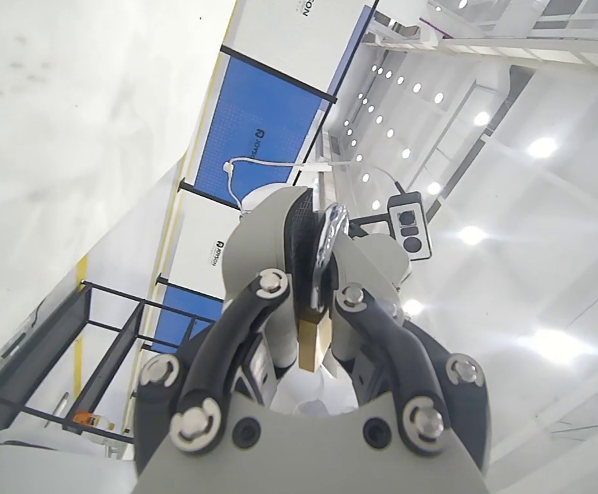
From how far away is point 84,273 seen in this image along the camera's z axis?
2232 mm

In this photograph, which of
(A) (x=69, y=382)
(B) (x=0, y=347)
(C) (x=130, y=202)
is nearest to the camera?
(B) (x=0, y=347)

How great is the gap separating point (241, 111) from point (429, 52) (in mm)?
9635

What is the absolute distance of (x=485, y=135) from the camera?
27.732 feet

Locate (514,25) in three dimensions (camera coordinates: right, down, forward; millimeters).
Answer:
(5756, -5884, 7185)

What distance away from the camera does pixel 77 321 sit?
2.146m

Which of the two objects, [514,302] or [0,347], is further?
[514,302]

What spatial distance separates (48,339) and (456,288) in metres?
8.334

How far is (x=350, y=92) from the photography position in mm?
10750

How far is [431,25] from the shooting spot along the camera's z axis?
8449 mm

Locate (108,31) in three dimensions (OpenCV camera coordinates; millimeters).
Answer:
(-145, -161, 220)

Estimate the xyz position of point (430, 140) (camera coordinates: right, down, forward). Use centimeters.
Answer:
(414.1, -332.2, 927.2)

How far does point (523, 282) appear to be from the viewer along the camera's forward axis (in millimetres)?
6628

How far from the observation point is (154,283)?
4366 millimetres

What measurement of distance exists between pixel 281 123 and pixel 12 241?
9.779ft

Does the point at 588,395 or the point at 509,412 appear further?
the point at 509,412

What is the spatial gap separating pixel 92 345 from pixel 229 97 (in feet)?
8.688

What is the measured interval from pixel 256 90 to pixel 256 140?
0.481 metres

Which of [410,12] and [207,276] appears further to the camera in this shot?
[410,12]

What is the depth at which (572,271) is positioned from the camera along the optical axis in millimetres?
5855

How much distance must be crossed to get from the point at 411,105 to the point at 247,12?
29.803 ft

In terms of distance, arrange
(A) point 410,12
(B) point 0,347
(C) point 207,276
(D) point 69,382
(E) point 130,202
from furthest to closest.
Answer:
(A) point 410,12 → (C) point 207,276 → (D) point 69,382 → (E) point 130,202 → (B) point 0,347

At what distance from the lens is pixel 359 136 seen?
11.229 metres
